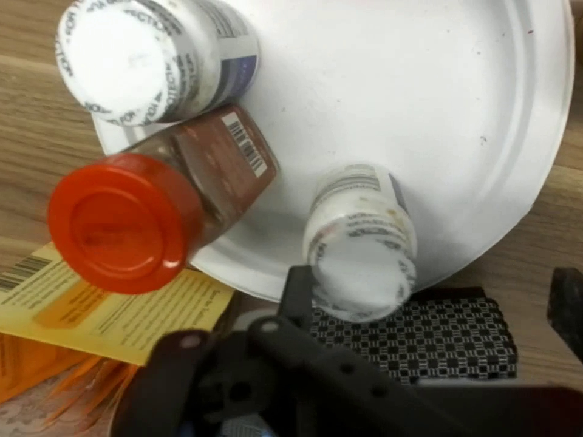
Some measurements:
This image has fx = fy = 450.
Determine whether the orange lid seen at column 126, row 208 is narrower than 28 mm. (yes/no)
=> No.
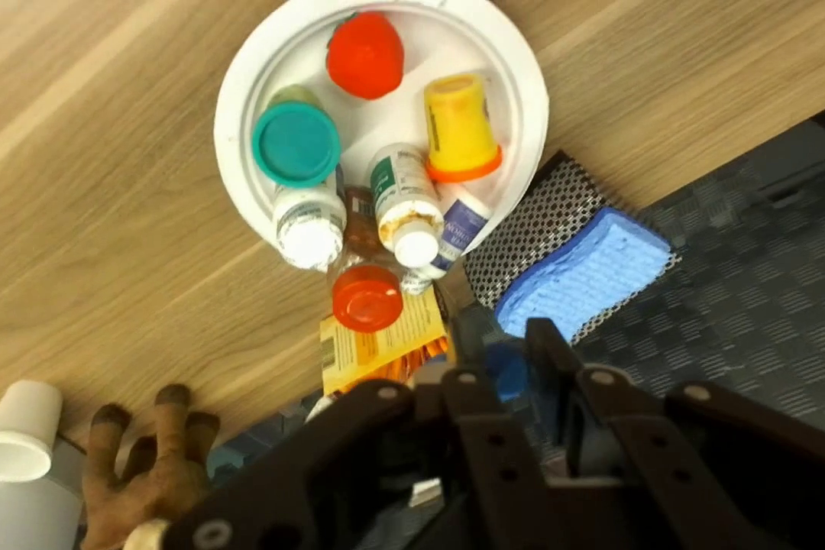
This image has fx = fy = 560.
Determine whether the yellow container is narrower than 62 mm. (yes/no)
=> Yes.
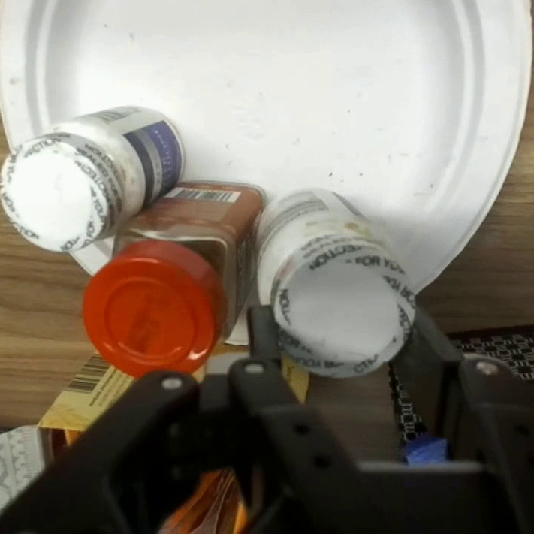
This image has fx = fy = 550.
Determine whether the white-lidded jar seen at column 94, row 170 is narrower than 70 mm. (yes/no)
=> Yes.
